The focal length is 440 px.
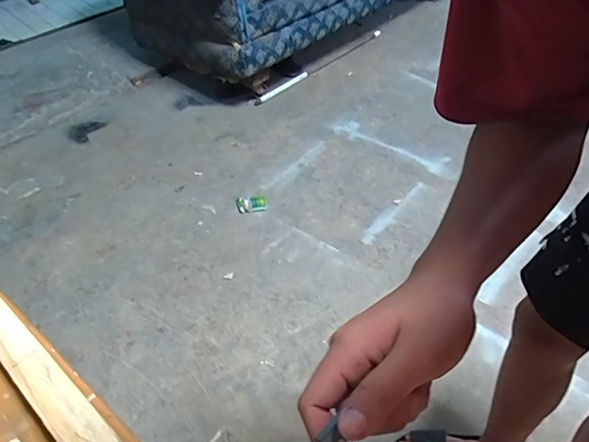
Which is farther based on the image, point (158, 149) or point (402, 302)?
point (158, 149)

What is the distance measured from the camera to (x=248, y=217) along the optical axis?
1569mm

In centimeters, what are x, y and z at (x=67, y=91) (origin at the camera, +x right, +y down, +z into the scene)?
(-109.5, -62.1, 208.8)

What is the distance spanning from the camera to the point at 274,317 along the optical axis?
127.9 centimetres

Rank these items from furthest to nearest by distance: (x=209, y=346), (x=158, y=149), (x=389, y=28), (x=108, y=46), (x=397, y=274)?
(x=389, y=28), (x=108, y=46), (x=158, y=149), (x=397, y=274), (x=209, y=346)

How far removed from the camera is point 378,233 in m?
1.53

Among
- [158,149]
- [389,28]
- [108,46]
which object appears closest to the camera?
[158,149]

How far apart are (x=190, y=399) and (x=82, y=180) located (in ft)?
3.37

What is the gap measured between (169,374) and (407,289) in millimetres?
1007

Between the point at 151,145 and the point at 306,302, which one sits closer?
the point at 306,302

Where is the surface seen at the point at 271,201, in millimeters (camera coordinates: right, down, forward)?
(-86, -69, 1618)

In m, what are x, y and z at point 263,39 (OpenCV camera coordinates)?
(-0.132, -0.761, 1.882)

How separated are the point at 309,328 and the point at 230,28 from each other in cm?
121.0

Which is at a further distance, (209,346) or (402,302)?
(209,346)

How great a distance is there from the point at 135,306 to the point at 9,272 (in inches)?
16.65

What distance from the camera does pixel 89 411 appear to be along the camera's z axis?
0.932 ft

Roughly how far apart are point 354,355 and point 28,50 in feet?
9.26

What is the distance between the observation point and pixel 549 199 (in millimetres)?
389

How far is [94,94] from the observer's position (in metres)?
2.10

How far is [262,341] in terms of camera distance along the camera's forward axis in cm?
122.4

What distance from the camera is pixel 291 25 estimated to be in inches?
77.22

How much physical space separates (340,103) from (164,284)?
1.25m

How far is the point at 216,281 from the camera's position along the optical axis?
1363 mm
